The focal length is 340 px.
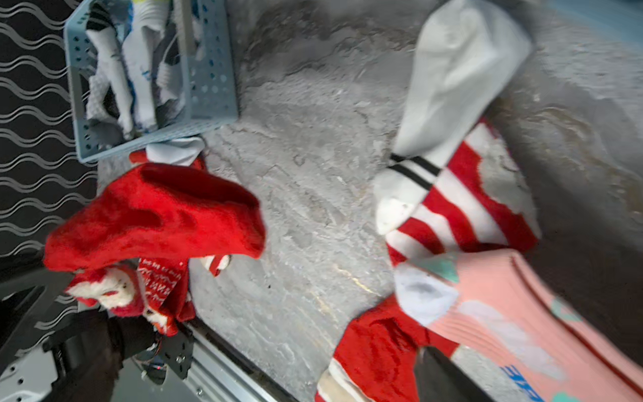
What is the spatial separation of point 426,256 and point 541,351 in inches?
3.47

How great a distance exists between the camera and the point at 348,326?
1.109 feet

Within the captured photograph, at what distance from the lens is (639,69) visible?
22.8cm

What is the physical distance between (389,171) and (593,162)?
123 millimetres

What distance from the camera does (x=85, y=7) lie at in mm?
426

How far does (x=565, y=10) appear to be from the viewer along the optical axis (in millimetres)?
172

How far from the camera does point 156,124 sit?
17.45 inches

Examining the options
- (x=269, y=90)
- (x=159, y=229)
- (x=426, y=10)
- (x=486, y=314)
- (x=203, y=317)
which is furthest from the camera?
(x=203, y=317)

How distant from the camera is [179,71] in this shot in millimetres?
367

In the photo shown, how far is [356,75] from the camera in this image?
315mm

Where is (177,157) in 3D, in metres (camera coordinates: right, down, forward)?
(-0.189, -0.053, 0.415)

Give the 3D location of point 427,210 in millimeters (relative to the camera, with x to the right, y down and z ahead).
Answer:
(73, 5, 260)

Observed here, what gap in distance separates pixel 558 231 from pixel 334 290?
186 mm

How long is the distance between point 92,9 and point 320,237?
0.414m

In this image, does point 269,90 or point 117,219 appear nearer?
point 117,219

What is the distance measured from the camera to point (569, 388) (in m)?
0.227

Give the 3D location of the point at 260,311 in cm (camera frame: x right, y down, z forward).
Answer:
(-7.6, 12.2, 40.9)

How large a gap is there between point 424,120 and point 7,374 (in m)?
0.525

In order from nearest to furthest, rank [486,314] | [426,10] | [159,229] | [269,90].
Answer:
[159,229] < [486,314] < [426,10] < [269,90]

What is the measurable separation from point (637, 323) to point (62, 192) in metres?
0.820

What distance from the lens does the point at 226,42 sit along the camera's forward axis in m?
0.380

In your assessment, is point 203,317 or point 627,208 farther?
point 203,317

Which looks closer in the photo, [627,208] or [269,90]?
[627,208]
